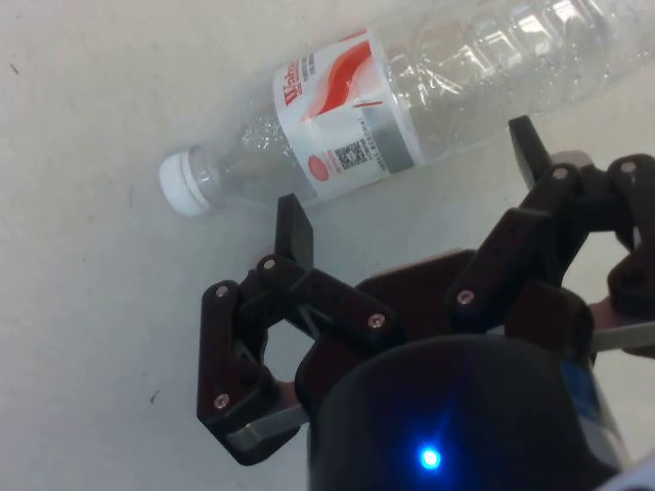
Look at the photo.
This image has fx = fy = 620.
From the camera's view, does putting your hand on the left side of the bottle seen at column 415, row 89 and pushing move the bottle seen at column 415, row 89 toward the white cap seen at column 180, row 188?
no

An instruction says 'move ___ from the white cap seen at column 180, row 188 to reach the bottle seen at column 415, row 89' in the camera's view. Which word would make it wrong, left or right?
left

